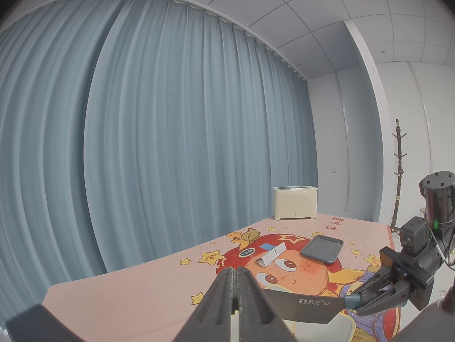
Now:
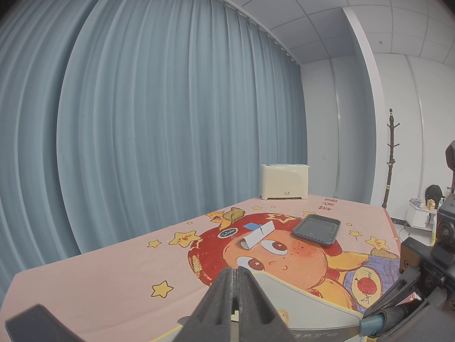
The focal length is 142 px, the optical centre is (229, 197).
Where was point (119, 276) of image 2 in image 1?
[160, 289]
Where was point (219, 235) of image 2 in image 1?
[240, 254]
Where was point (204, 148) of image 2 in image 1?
[219, 169]
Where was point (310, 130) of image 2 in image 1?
[319, 144]
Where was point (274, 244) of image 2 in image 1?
[285, 262]
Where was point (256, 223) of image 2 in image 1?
[270, 244]
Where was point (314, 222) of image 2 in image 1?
[320, 242]
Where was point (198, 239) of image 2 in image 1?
[223, 258]
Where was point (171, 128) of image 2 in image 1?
[190, 151]
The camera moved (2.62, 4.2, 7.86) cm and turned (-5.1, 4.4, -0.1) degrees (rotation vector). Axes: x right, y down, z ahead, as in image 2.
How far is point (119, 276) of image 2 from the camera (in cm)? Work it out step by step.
Same point in image 1: (160, 289)
Lens distortion: too large to triangulate
Depth by eye ≈ 21.0 cm
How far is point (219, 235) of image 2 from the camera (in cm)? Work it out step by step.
Same point in image 1: (240, 254)
Lens distortion: small
Without the rotation = (240, 254) rotated by (5.1, -4.4, 0.1) degrees = (229, 240)
Parallax in x = 229 − 219 = 10 px
Pixels from centre = 229 − 229 = 0 px
Depth = (focal length × move right − pixels from centre × move ahead) ÷ parallax = (142 × 2.62 − 0 × 7.86) ÷ 10 = (372.04 − 0) ÷ 10 = 372.04 ÷ 10 = 37.2 cm
